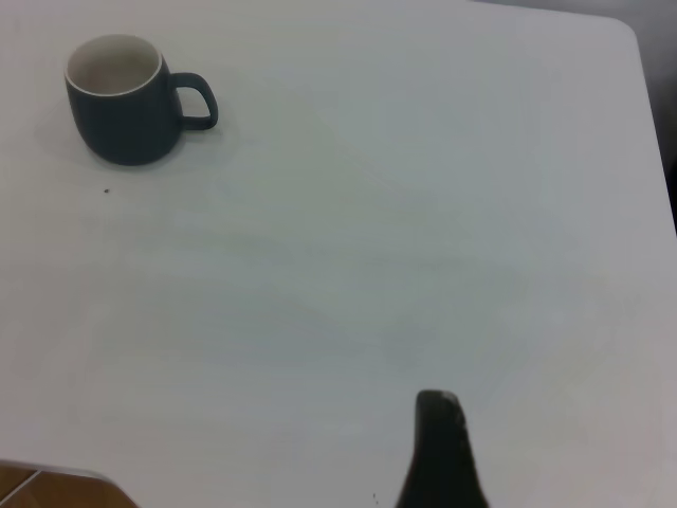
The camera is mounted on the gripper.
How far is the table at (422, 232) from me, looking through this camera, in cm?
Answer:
roughly 57.9 cm
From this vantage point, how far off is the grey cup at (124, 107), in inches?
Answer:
roughly 21.3 in
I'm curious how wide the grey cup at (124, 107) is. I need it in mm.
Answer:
roughly 100 mm
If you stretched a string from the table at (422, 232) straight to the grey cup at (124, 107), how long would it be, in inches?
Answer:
roughly 10.9 in
